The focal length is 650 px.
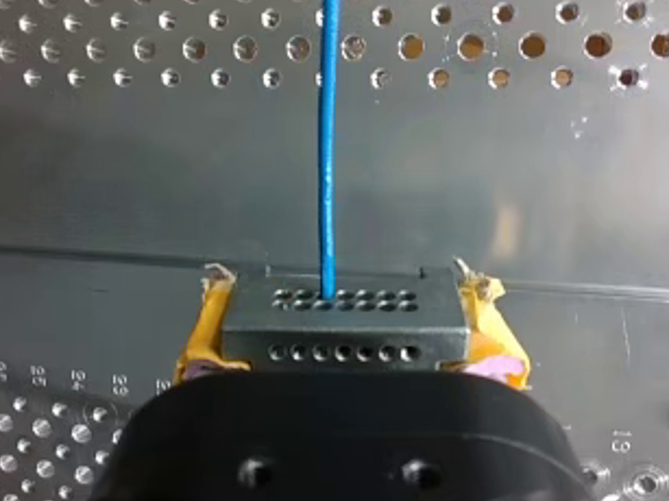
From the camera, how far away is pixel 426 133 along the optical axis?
23.1 cm

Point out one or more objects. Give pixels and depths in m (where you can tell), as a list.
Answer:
- thin blue cable (325,133)
- dark grey rectangular connector (362,345): 0.112 m

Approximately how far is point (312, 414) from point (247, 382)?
0.035 feet

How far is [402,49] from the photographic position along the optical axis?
0.229 m

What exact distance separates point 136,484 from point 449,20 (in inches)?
7.60

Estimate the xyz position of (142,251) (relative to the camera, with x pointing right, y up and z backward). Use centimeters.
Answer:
(-7.8, -0.1, -26.8)

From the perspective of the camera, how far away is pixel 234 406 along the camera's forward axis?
82mm

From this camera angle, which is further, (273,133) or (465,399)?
(273,133)

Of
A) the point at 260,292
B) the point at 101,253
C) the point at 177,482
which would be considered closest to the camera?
the point at 177,482

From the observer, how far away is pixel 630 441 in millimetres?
228

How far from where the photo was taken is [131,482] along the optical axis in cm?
7.2

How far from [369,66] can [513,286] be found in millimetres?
93

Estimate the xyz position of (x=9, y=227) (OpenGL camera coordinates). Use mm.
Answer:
(-138, 10, -283)

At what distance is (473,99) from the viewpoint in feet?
0.737

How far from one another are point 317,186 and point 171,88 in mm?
68

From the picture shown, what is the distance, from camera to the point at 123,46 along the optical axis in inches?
10.11

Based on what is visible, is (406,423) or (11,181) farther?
(11,181)

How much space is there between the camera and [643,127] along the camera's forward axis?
8.35 inches
